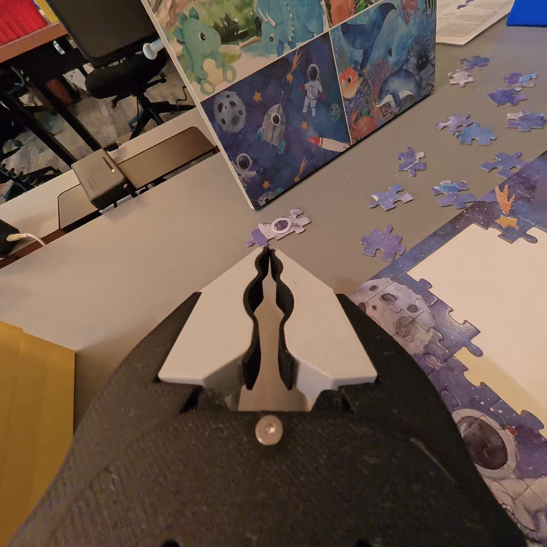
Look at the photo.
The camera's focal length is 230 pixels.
Is the matte grey table at (148, 266) less than 10 cm away from where the picture was taken? No.
Is the surface at (253, 124) less than 9.5 cm away from where the picture was taken? No.
Is the surface at (152, 37) less than 12 cm away from where the picture was taken? No.
Is the surface at (142, 377) less than 10 cm away from where the picture was taken? Yes.
Is the surface at (267, 376) less than 10 cm away from where the picture was taken? No.
Is the surface at (196, 21) less than 30 cm away from where the picture was taken? Yes.
Report the depth value at the surface at (7, 73). (in centimetres) Just the number. 194.4
